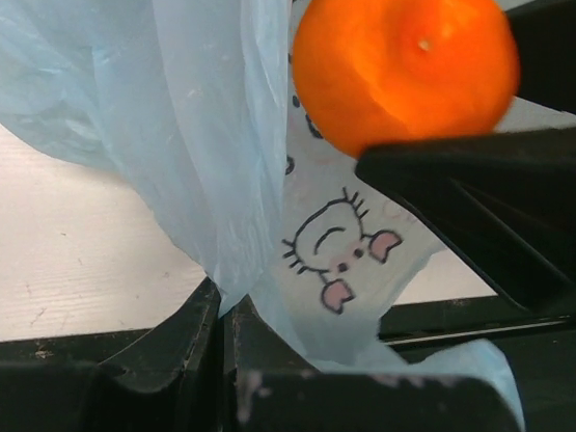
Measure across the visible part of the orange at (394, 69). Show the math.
Real size ≈ 8.0 cm
Edge pixels: (292, 69), (519, 69)
Size in pixels = 519 - 292 = 227 px
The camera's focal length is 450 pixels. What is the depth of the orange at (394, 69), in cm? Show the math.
Distance = focal length · real size / size in pixels = 450 · 8.0 / 227 = 15.9 cm
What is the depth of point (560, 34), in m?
0.166
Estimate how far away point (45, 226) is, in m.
0.300
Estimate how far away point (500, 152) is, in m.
0.125
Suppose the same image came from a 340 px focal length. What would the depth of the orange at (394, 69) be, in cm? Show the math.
Distance = focal length · real size / size in pixels = 340 · 8.0 / 227 = 12.0 cm
